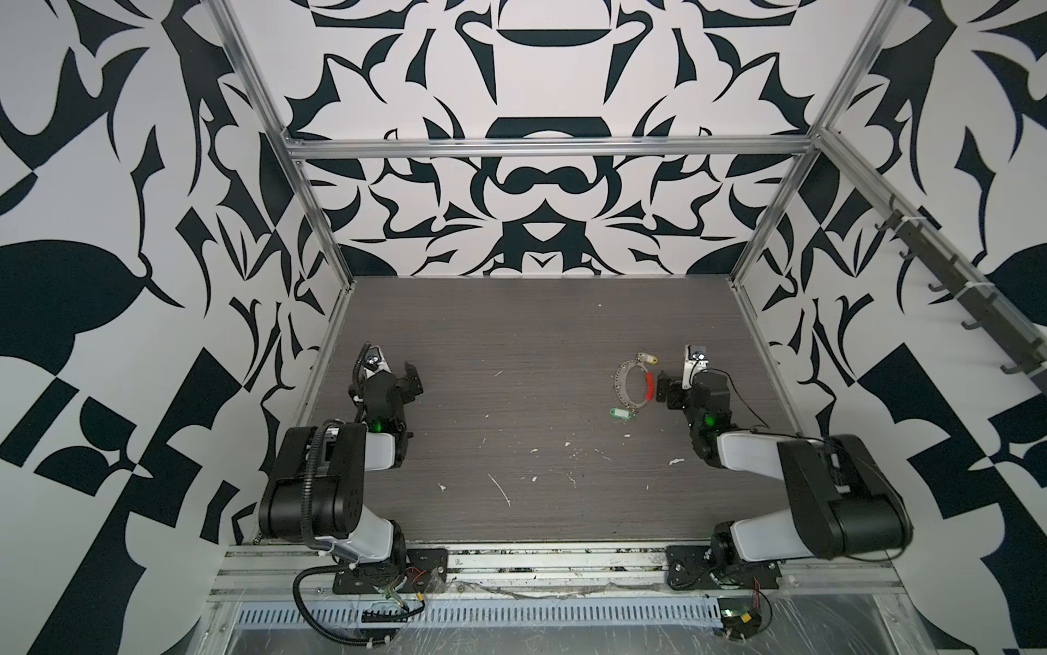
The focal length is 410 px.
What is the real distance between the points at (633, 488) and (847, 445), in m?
0.44
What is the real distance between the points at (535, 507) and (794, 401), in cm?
70.1
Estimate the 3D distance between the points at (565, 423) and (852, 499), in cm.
55.9
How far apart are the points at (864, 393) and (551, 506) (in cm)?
65.1
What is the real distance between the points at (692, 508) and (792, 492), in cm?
37.3
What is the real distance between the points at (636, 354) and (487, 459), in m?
0.45
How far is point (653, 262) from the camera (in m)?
1.25
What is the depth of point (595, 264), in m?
1.25
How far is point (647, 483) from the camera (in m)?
0.85
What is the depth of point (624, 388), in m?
0.99
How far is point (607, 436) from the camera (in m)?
0.92
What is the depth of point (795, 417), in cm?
100.0
